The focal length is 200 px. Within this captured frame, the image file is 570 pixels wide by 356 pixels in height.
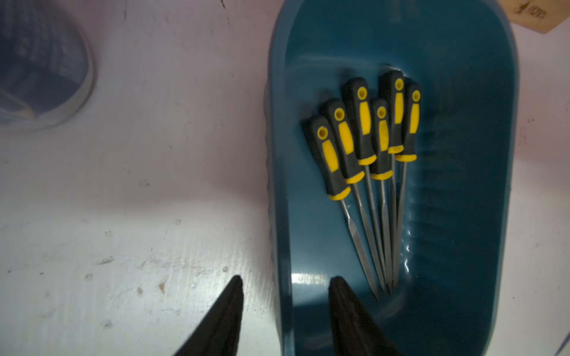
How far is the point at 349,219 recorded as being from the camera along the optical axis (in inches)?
6.62

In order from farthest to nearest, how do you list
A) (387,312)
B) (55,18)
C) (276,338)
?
(387,312)
(276,338)
(55,18)

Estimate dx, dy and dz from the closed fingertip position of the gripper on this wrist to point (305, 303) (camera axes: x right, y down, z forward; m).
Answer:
(0.016, 0.048, 0.068)

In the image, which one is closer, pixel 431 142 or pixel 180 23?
pixel 180 23

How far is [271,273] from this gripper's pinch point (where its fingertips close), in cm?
6.3

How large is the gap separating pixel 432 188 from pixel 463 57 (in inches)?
3.73

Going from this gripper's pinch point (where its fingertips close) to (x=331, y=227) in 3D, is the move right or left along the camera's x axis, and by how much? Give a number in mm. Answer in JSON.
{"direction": "right", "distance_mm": 38}

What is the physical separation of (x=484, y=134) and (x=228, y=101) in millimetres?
183

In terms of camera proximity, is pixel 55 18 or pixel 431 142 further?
pixel 431 142

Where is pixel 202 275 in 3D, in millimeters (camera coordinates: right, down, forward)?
(-57, 64, 136)

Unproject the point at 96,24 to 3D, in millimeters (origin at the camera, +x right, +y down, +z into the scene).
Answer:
(-99, -74, 104)

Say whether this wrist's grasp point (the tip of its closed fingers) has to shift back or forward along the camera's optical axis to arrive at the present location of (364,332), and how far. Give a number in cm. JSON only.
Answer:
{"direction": "back", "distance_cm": 3.3}

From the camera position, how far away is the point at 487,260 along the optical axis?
5.61 inches

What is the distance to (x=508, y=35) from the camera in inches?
4.65

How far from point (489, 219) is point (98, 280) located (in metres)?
0.259

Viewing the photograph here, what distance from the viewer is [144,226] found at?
0.121 meters

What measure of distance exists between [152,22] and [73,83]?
51mm

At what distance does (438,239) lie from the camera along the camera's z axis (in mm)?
170

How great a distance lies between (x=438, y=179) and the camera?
17.2 cm

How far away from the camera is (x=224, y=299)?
0.077m

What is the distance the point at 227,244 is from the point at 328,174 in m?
0.086

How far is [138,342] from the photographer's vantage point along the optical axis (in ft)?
0.418

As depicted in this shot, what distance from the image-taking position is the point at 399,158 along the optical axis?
16.9cm

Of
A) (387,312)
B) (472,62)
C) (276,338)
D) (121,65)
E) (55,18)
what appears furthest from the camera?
(387,312)

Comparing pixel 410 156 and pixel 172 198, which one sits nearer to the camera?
pixel 172 198

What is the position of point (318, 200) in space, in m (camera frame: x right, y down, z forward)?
(0.026, 0.019, 0.158)

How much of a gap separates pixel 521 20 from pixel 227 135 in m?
0.226
